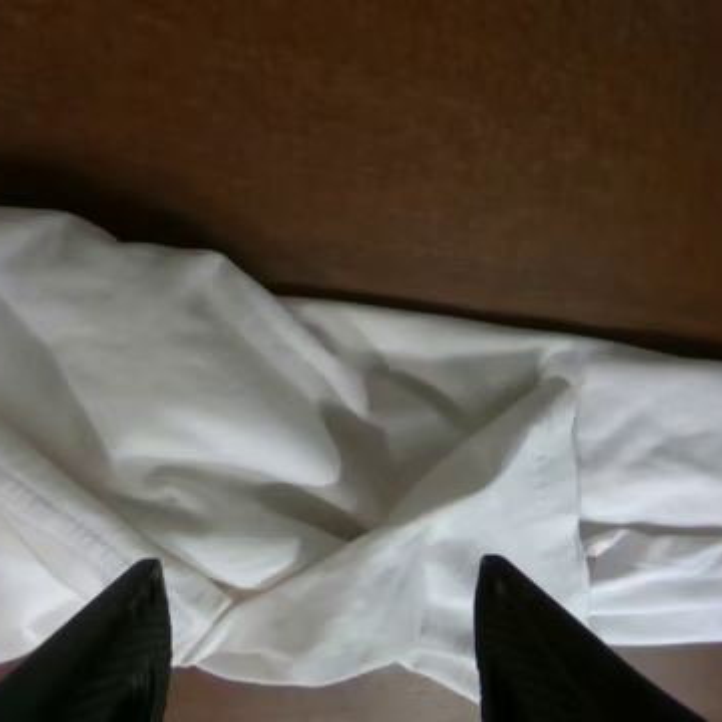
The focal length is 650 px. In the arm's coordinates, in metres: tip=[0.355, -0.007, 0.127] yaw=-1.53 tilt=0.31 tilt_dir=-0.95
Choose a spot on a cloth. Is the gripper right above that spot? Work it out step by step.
Cloth: at (305, 448)
Going straight down, the gripper lands at: (226, 366)
Gap right in the image ≈ 0.025 m
Gap up in the image ≈ -0.030 m
Image right, in the arm's axes = (cos(yaw), sin(yaw)) = (cos(-1.53), sin(-1.53)) = (0.041, -0.999)
Image up, in the arm's axes = (-sin(yaw), cos(yaw)) = (0.999, 0.041)
Move = gap right * image right + gap up * image up = 0.025 * (0.041, -0.999) + (-0.030) * (0.999, 0.041) = (-0.029, -0.026) m
Goal = tip + move = (0.355, -0.007) + (-0.029, -0.026) = (0.326, -0.033) m
Distance to move = sqrt((-0.029)^2 + (-0.026)^2) = 0.039 m
Lined up (within 0.02 m)? 0.039 >= 0.02, so no
